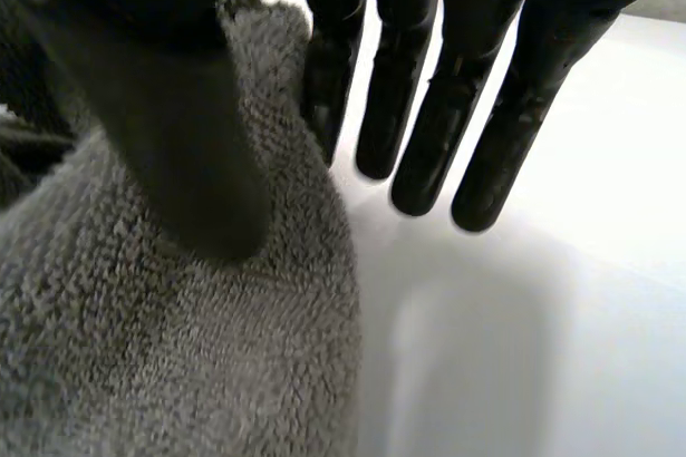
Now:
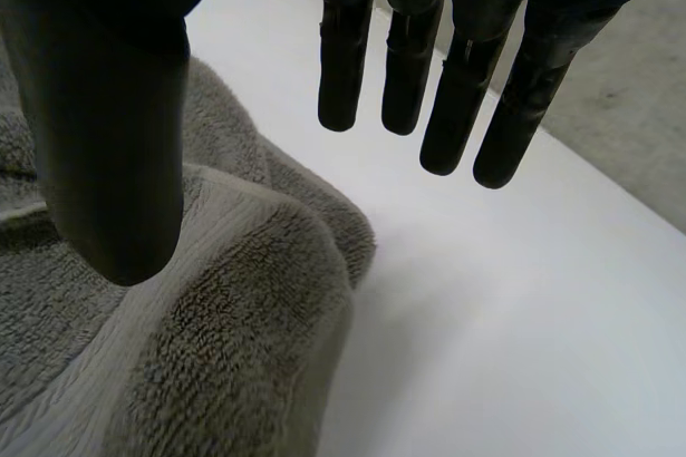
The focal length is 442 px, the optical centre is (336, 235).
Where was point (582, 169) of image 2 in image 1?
out of view
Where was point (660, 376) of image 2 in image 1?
out of view
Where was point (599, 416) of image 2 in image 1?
out of view
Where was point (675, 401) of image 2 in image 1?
out of view
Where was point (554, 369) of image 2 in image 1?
out of view
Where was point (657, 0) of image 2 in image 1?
out of view
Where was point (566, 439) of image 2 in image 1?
out of view
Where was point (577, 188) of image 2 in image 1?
out of view
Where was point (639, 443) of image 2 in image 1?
out of view
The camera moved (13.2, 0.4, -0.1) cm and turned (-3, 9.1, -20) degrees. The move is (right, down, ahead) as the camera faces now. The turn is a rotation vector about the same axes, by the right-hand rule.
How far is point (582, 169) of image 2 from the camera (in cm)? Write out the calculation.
In image 1: out of view, so can't triangulate
Estimated depth ≈ 54.5 cm
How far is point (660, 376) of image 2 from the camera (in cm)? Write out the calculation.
In image 1: out of view, so can't triangulate
Estimated depth ≈ 37.5 cm
